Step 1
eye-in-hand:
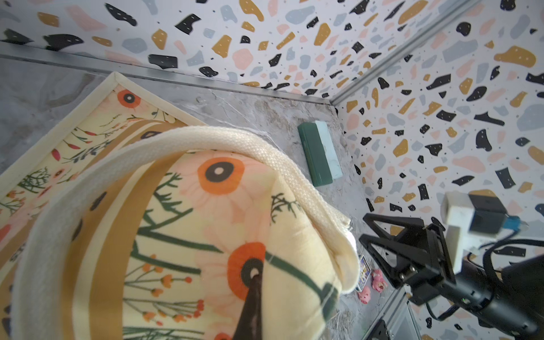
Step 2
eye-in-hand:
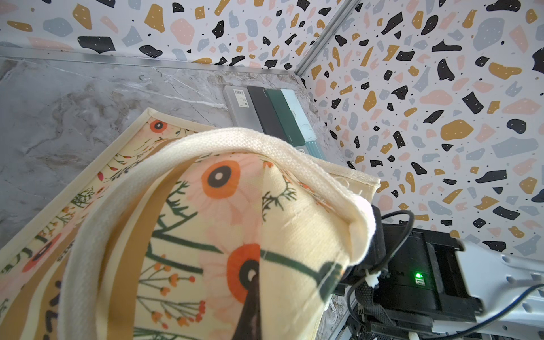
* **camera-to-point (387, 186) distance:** 0.737 m
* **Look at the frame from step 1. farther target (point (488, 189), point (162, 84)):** Point (488, 189)
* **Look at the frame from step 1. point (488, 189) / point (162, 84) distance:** 0.919 m
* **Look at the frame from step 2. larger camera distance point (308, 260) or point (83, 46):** Point (83, 46)
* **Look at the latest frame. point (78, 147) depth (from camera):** 0.315 m
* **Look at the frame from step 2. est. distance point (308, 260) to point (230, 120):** 0.482 m
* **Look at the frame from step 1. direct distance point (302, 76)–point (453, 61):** 0.454 m
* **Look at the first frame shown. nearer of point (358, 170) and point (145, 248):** Point (145, 248)
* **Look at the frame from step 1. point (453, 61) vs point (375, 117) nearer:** Point (453, 61)
